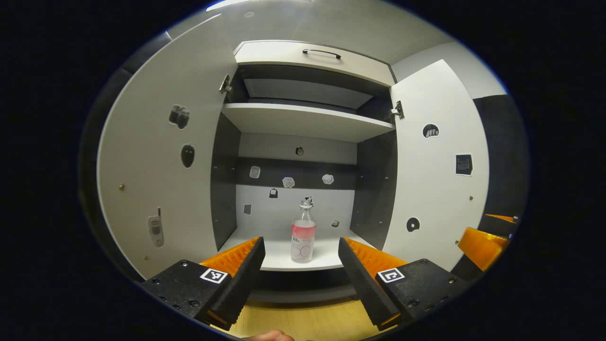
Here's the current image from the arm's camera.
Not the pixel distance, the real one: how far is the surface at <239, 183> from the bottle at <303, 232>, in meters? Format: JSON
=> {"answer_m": 0.339}
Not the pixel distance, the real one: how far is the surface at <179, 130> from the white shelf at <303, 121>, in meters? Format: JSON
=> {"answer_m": 0.332}
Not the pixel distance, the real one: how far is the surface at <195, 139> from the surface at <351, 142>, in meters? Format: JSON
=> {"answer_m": 0.546}
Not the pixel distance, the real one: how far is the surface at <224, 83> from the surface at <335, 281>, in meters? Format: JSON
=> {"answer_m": 0.775}
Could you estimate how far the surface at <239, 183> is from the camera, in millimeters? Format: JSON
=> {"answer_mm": 542}
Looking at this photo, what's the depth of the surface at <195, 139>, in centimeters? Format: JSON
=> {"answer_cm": 20.7}
